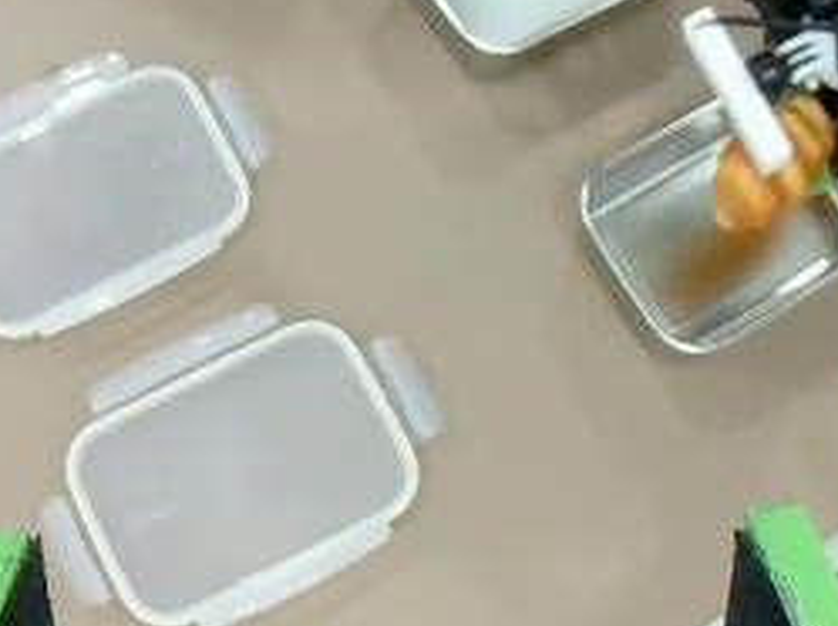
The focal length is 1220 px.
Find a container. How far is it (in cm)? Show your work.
Location: (240, 466)
Edge pixels: (173, 344), (298, 594)
Apparent size = sqrt((298 - 173)**2 + (594 - 344)**2) = 280 px
Physical size ~ 16.5 cm
Depth = focal length * physical size / apparent size = 1220 * 16.5 / 280 = 71.9 cm
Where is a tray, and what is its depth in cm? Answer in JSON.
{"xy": [698, 287], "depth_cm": 73.9}
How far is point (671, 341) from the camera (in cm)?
69.8
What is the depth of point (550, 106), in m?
0.782
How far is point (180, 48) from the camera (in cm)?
78.9
